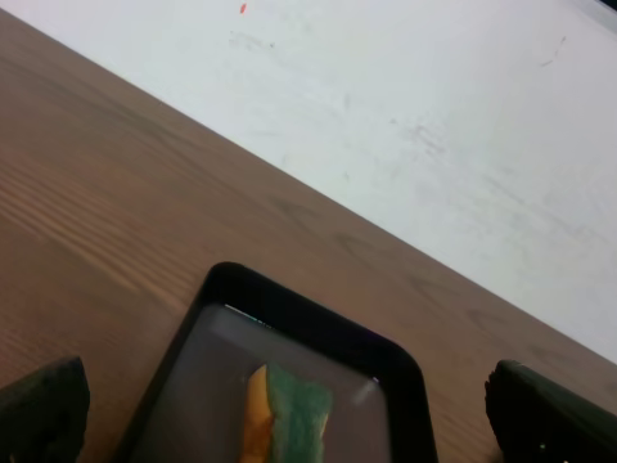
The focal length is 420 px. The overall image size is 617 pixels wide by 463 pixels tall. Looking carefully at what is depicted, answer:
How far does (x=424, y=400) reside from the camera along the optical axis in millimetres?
315

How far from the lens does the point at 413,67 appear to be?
53.3 centimetres

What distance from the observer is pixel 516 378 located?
0.09m

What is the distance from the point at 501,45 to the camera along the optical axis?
1.684 feet

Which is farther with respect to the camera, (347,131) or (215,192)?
(347,131)

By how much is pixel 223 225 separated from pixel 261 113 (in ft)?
0.71

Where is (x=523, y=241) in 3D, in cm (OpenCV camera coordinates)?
(31.0, 1.4, 61.5)

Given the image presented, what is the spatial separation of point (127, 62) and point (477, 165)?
0.51 metres

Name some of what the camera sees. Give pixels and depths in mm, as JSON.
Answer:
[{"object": "white wall", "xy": [414, 116], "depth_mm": 558}]

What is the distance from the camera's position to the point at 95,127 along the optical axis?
46.1 cm

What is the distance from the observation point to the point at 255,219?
18.82 inches

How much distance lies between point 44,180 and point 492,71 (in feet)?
1.69

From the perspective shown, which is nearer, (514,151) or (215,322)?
(215,322)

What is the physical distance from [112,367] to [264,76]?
1.412 feet

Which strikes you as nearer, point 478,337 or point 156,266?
point 156,266

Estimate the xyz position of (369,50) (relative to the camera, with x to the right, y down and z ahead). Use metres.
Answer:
(0.077, -0.229, 0.532)

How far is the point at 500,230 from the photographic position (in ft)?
2.01

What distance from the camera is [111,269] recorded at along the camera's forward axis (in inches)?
12.34
